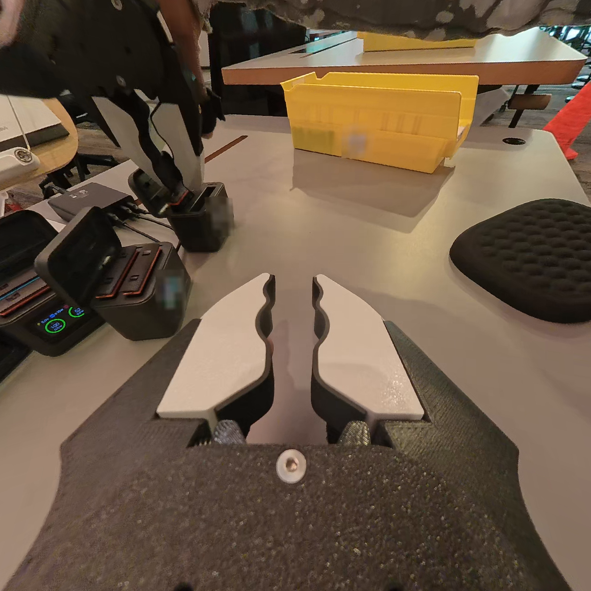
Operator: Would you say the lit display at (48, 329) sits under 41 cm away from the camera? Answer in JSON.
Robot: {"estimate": true}
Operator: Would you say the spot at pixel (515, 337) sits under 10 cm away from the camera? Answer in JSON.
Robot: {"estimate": false}
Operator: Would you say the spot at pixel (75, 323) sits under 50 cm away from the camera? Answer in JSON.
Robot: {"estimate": true}
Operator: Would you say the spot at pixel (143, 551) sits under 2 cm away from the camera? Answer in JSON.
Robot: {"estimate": false}
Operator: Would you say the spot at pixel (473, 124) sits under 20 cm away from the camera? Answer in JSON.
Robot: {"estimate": false}
